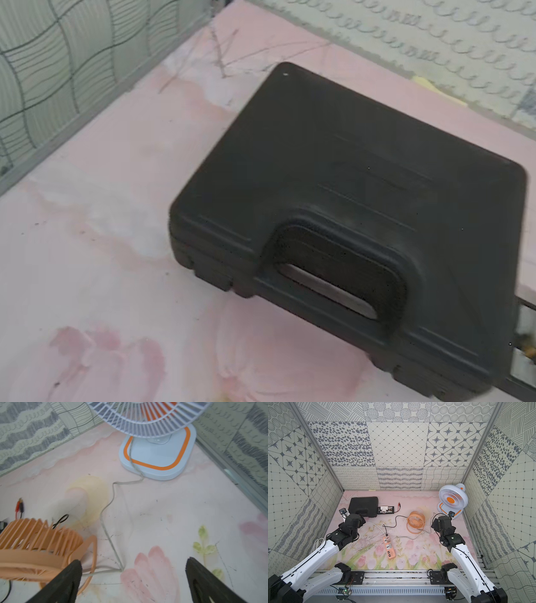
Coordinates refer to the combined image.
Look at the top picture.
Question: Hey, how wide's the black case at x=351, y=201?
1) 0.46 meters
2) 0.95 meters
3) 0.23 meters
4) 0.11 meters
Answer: 3) 0.23 meters

